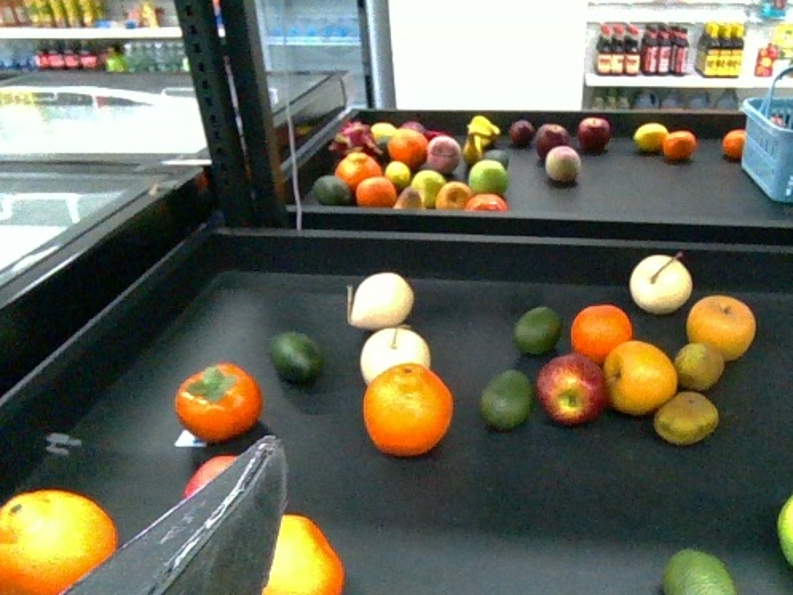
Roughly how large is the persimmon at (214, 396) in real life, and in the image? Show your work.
Actual size ≈ 8.4 cm
Opposite edges: (201, 370), (236, 438)
Size in the image = sqrt((236 - 201)^2 + (438 - 370)^2) = 76 px
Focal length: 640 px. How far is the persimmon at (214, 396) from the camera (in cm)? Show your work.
Distance from the camera = focal length * actual size / size in the image = 640 * 8.4 / 76 = 70.7 cm
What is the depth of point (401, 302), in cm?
88.8
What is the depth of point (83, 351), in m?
0.751
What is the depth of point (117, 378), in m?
0.803
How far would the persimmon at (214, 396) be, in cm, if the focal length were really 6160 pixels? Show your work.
Distance from the camera = focal length * actual size / size in the image = 6160 * 8.4 / 76 = 680.8 cm
